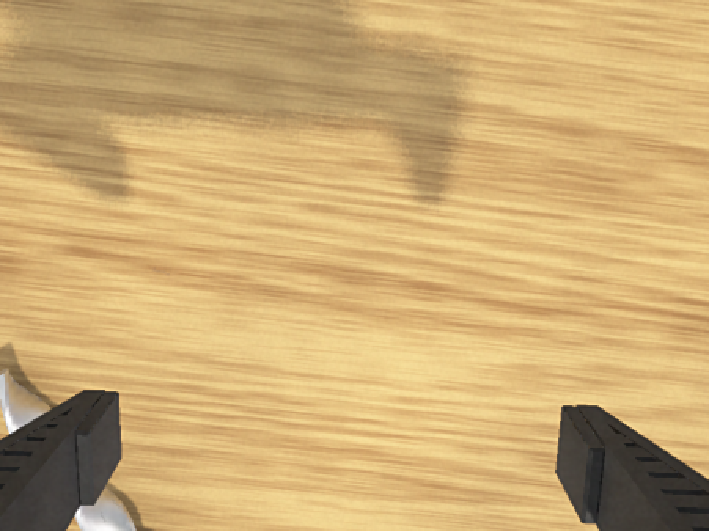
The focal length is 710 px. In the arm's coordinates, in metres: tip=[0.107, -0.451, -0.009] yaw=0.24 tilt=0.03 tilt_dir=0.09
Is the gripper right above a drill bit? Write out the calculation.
Drill bit: pixel (99, 519)
Spot straight below the gripper: (333, 296)
Offset right in the picture ≈ -0.063 m
Offset up in the picture ≈ -0.062 m
Picture right, in the arm's axes = (cos(yaw), sin(yaw)) = (cos(0.24), sin(0.24)) = (0.971, 0.238)
Picture up, in the arm's axes = (-sin(yaw), cos(yaw)) = (-0.238, 0.971)
Move = offset right × picture right + offset up × picture up = -0.063 × (0.971, 0.238) + (-0.062) × (-0.238, 0.971) = (-0.046, -0.075) m
New position = tip + move = (0.107, -0.451) + (-0.046, -0.075) = (0.061, -0.526) m
Length of the move = √((-0.046)² + (-0.075)²) = 0.088 m
Lined up (within 0.02 m)? 0.088 ≥ 0.02, so no
